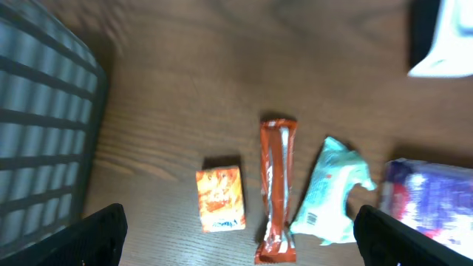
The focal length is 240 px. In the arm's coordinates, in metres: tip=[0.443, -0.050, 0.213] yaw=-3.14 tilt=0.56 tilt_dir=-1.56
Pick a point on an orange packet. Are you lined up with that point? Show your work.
Orange packet: at (219, 180)
Going straight down, the gripper lands at: (238, 178)
Gap right in the picture: about -0.024 m
Gap up in the picture: about -0.003 m
Picture right, in the arm's axes = (cos(yaw), sin(yaw)) = (cos(-3.14), sin(-3.14)) = (-1.000, -0.002)
Picture up, in the arm's axes = (-sin(yaw), cos(yaw)) = (0.002, -1.000)
Move = gap right * picture right + gap up * picture up = -0.024 * (-1.000, -0.002) + (-0.003) * (0.002, -1.000) = (0.024, 0.003) m
Target = tip + move = (0.443, -0.050) + (0.024, 0.003) = (0.467, -0.047) m
Distance to move = sqrt(0.024^2 + 0.003^2) = 0.024 m
Lined up (within 0.02 m)? 0.024 >= 0.02, so no
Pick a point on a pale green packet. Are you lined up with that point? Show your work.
Pale green packet: at (322, 221)
Going straight down, the gripper lands at: (238, 178)
Gap right in the picture: about 0.096 m
Gap up in the picture: about -0.047 m
Picture right, in the arm's axes = (cos(yaw), sin(yaw)) = (cos(-3.14), sin(-3.14)) = (-1.000, -0.002)
Picture up, in the arm's axes = (-sin(yaw), cos(yaw)) = (0.002, -1.000)
Move = gap right * picture right + gap up * picture up = 0.096 * (-1.000, -0.002) + (-0.047) * (0.002, -1.000) = (-0.096, 0.047) m
Target = tip + move = (0.443, -0.050) + (-0.096, 0.047) = (0.347, -0.003) m
Distance to move = sqrt((-0.096)^2 + 0.047^2) = 0.107 m
Lined up (within 0.02 m)? 0.107 >= 0.02, so no
